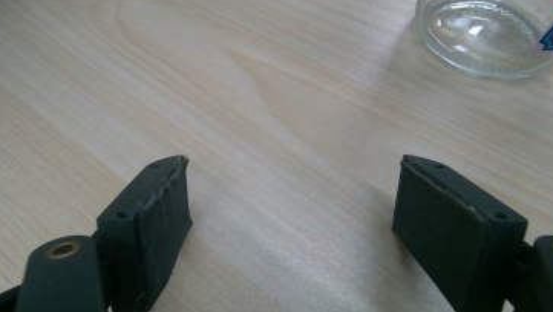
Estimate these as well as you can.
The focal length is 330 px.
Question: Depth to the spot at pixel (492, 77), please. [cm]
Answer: 14.0 centimeters.

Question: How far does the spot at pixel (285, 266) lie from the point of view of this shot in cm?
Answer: 10.3 centimeters.

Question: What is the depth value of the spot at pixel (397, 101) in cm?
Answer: 13.6 centimeters.

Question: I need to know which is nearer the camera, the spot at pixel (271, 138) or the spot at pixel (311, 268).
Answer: The spot at pixel (311, 268).

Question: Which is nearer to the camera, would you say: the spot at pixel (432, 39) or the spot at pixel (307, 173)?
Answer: The spot at pixel (307, 173).

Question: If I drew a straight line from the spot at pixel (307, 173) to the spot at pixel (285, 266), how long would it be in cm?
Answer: 3.3 centimeters.

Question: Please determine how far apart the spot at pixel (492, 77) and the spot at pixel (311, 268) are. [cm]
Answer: 10.9 centimeters.

